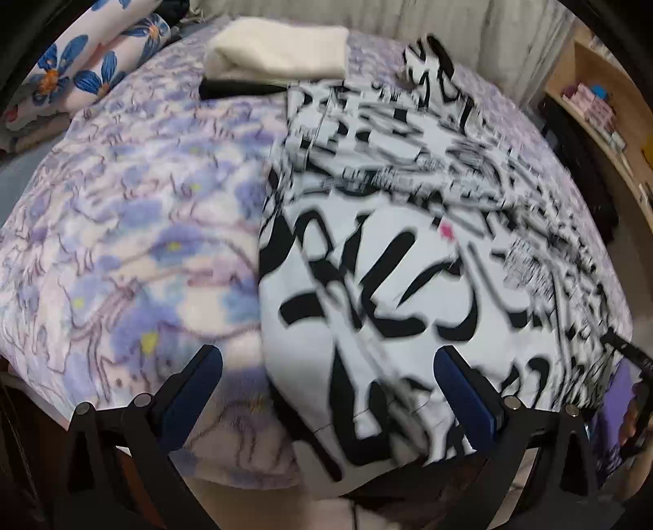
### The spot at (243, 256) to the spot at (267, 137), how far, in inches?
Roughly 7.2 in in a straight line.

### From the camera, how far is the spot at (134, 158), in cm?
Somewhere near 22.8 cm.

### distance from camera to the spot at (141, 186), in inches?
Depth: 8.1 in.

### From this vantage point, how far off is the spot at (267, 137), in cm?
Depth: 27.9 cm.

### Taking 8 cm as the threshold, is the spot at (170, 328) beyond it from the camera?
Yes

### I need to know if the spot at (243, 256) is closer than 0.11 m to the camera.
No

